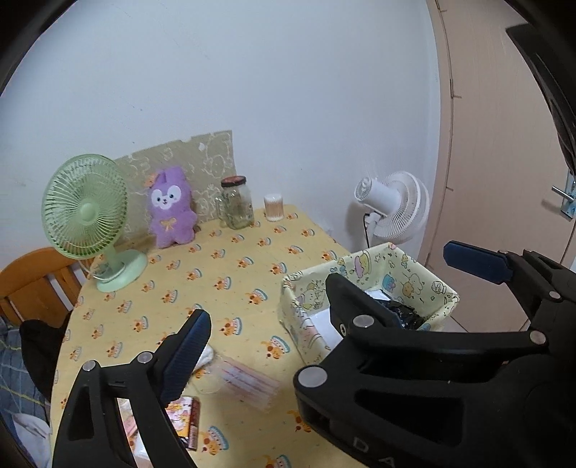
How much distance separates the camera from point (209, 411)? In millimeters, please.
Somewhere near 216 mm.
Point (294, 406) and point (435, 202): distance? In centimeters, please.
125.9 cm or so.
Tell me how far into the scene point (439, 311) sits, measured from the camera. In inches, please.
Point (439, 311) sits about 8.4 in away.
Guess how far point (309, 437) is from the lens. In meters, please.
Close to 0.189 m.
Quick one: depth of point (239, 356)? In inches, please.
Maybe 11.5 in.
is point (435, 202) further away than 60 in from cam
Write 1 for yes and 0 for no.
0
